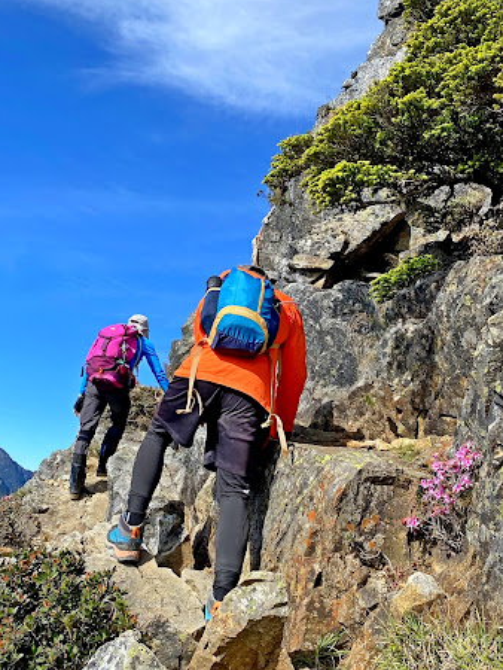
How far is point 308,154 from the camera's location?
13.5 metres

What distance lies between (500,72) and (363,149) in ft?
11.5

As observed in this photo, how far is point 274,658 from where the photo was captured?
4872 millimetres

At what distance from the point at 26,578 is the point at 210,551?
7.86 feet

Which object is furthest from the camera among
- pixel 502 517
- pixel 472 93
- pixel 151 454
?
pixel 472 93

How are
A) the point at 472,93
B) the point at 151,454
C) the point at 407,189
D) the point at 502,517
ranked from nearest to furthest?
the point at 502,517, the point at 151,454, the point at 472,93, the point at 407,189

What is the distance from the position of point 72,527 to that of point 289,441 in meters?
5.07

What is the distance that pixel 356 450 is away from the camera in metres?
6.78

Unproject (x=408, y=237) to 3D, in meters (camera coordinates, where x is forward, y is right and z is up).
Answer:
(19.61, 5.42, 3.39)

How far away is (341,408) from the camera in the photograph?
31.5 ft

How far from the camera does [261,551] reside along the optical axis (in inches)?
253

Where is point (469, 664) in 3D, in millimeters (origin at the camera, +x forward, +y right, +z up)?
(4287, 1546, -2324)

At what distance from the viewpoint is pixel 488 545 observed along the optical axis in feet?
16.6

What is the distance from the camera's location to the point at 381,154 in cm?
1335

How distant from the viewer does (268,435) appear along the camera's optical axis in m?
6.36

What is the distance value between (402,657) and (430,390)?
16.1 feet

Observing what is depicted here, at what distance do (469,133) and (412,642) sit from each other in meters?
11.1

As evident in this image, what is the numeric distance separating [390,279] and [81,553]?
9.63 metres

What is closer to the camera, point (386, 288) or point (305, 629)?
point (305, 629)

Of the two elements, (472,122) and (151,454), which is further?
(472,122)

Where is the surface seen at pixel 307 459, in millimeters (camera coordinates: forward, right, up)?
(6310, 600, -1323)

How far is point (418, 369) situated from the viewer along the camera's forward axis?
9.32 m

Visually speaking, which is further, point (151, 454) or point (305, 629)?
point (151, 454)
